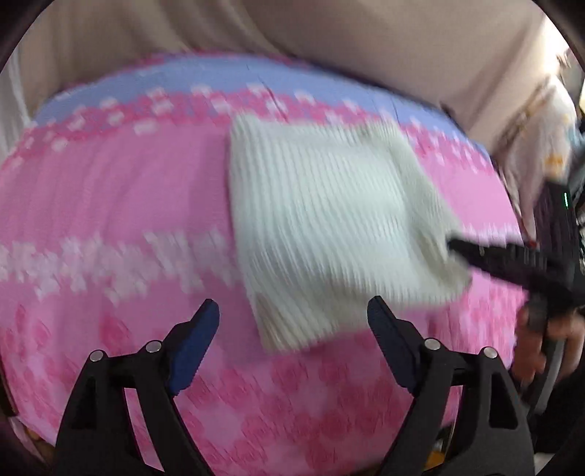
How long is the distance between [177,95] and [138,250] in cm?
26.5

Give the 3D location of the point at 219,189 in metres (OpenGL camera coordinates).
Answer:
(-0.074, 0.050, -0.219)

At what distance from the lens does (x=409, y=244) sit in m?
0.187

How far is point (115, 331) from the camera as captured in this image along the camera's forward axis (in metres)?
0.135

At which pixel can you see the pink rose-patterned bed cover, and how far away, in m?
[109,204], 0.177 m

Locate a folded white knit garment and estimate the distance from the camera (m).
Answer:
(329, 227), 0.165 m

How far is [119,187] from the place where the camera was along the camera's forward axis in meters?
0.188

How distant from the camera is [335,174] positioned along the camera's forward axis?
18.7 cm

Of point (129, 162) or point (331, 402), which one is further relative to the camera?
point (129, 162)

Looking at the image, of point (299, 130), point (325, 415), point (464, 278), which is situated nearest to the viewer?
point (325, 415)

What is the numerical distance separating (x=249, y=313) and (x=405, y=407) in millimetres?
196

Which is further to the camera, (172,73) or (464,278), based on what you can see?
(172,73)

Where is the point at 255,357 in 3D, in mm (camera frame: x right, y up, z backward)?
(-30, -97, -163)

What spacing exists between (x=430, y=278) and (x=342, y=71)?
55.1 centimetres

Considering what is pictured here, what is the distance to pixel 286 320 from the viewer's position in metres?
0.147

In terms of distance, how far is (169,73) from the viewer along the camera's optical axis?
0.300 m

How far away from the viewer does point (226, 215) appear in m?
0.209

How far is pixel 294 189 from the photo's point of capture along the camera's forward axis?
0.168m

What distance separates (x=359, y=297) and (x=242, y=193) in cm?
11.8

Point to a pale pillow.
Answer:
(538,139)
